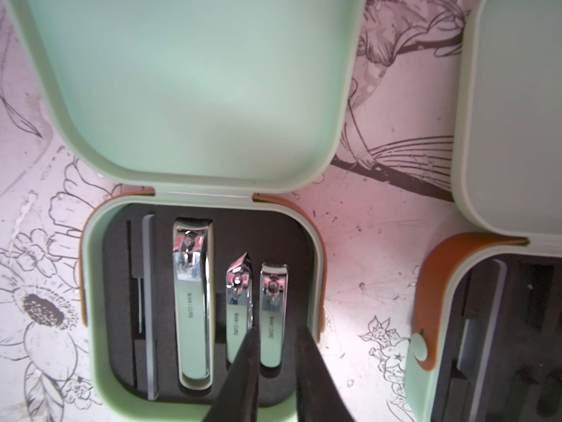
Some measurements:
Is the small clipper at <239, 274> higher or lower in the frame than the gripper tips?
higher
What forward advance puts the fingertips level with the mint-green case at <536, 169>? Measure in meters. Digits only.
0.049
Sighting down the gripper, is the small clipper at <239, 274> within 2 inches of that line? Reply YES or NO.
YES
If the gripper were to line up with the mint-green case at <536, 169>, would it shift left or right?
right
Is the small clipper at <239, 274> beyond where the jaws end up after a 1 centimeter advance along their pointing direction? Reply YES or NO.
YES
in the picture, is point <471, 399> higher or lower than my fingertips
lower
